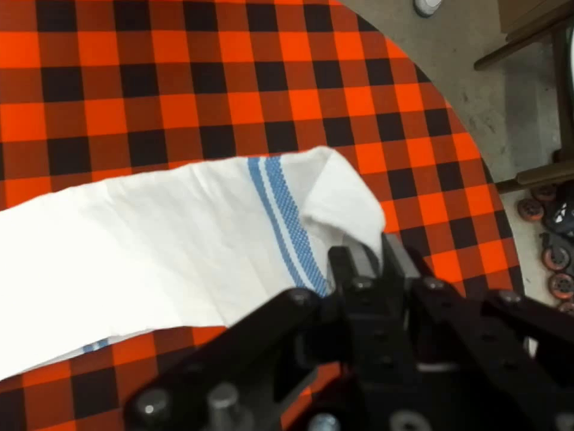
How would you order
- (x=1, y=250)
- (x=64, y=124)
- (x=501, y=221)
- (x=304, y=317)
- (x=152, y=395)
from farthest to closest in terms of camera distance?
1. (x=501, y=221)
2. (x=64, y=124)
3. (x=1, y=250)
4. (x=304, y=317)
5. (x=152, y=395)

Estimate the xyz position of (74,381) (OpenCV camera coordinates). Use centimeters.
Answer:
(-20.6, 16.1, 42.5)

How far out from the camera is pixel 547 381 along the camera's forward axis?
0.276 ft

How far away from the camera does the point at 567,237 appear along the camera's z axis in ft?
5.190

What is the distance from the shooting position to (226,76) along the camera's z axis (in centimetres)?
53.4

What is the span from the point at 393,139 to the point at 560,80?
107.3cm

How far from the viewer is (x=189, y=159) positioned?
50.2 cm

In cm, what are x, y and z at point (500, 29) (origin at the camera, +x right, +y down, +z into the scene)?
(84.4, -73.8, 173.6)

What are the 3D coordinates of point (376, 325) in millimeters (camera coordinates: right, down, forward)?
(21, 26, 103)

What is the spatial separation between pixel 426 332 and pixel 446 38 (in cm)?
177.2

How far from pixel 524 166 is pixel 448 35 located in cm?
57.4

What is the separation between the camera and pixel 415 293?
0.128 metres

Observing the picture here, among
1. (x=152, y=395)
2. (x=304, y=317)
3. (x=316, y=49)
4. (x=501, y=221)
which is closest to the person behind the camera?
(x=152, y=395)

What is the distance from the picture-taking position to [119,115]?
0.488 m

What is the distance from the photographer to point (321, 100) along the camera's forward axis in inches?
22.37

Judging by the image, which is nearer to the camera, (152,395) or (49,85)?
(152,395)

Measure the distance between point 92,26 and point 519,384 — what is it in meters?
0.550

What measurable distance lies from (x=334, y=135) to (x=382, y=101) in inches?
3.65

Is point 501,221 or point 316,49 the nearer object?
point 316,49

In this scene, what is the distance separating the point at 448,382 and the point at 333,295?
1.78 inches

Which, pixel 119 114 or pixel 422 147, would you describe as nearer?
pixel 119 114

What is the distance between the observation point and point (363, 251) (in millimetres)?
155

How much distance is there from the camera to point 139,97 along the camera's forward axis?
0.498 m
